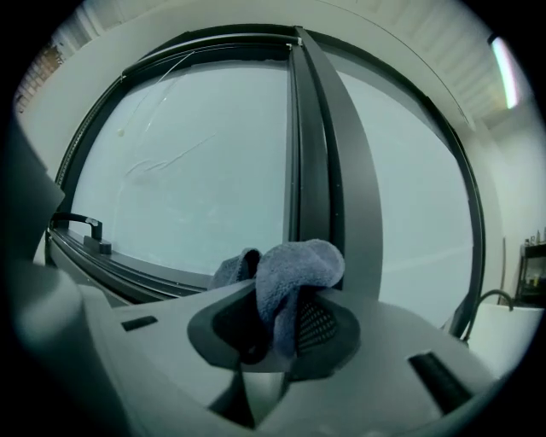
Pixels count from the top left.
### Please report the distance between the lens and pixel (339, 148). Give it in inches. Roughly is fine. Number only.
5

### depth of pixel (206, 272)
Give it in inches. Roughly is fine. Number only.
7

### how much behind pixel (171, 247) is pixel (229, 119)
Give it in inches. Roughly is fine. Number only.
2

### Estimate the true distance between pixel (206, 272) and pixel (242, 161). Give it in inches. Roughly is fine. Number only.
8

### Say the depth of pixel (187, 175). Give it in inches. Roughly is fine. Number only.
8

